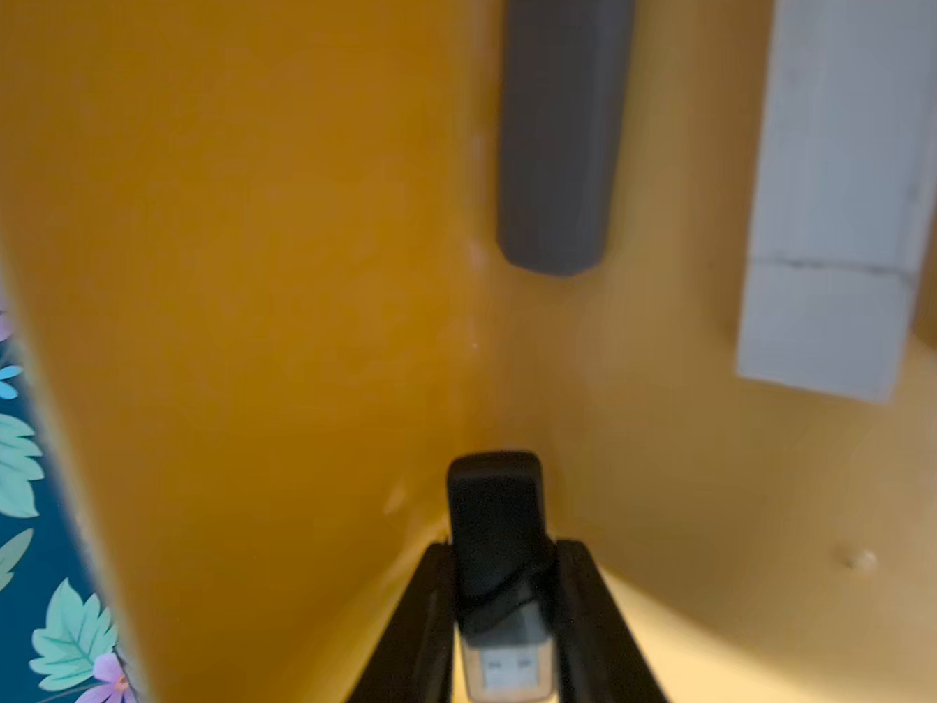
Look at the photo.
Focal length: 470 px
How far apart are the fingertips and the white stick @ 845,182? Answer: 3 inches
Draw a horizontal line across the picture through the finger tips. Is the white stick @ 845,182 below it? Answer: no
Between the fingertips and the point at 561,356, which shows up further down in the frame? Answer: the fingertips
